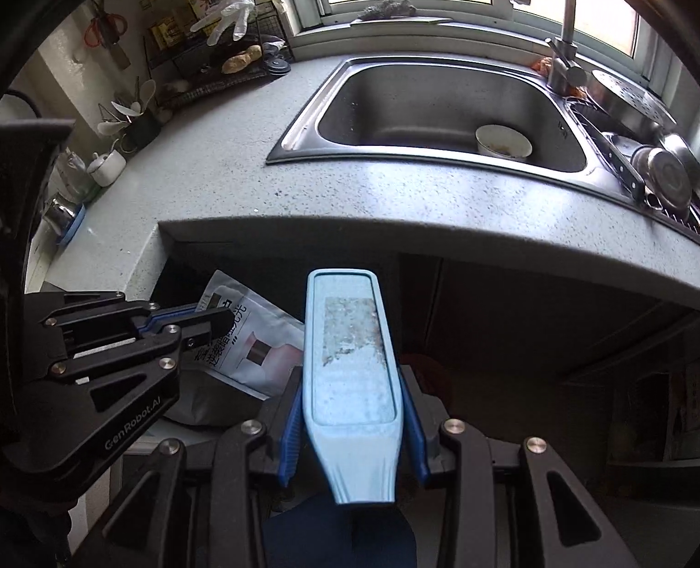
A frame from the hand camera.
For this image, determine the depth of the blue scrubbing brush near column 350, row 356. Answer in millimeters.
103
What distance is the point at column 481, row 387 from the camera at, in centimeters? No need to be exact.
78
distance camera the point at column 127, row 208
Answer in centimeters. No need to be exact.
36
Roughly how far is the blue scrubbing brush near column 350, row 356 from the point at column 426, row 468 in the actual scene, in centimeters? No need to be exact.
5
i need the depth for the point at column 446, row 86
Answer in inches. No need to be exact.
18
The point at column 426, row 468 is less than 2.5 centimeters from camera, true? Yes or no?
No
